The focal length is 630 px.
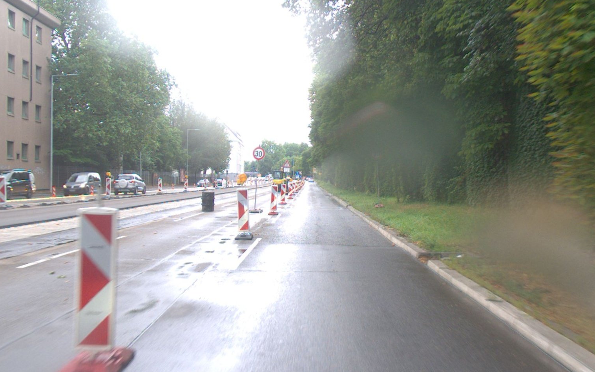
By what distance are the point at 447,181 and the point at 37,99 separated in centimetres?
4689

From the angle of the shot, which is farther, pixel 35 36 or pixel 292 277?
pixel 35 36

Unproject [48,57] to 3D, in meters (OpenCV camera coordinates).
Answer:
(-24.79, -12.26, 64.37)

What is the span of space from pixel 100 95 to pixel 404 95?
38.0 metres

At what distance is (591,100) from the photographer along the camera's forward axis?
25.4 ft

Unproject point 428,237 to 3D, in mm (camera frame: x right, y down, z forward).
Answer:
(2856, 1069, 13661)

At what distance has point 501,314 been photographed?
24.2 feet

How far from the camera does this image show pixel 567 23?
7129mm

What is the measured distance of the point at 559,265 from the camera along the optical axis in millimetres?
8920

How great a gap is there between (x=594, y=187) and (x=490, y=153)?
53.9 ft

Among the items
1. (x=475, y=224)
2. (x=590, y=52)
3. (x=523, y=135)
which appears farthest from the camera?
(x=523, y=135)

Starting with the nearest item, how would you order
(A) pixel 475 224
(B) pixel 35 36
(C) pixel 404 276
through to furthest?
(C) pixel 404 276
(A) pixel 475 224
(B) pixel 35 36

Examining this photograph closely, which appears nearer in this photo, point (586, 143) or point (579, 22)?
point (579, 22)

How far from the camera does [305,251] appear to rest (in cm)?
1364

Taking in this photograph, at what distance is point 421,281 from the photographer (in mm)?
9629

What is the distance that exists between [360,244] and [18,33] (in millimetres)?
51761

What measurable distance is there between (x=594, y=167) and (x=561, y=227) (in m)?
7.08

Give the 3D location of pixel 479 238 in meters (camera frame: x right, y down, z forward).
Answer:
(4.18, 1.16, 14.39)

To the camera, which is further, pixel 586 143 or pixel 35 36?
pixel 35 36

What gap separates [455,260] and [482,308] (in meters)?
2.94

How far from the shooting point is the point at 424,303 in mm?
7933

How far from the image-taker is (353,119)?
58.7 metres

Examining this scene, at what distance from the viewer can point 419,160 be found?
33.0 metres
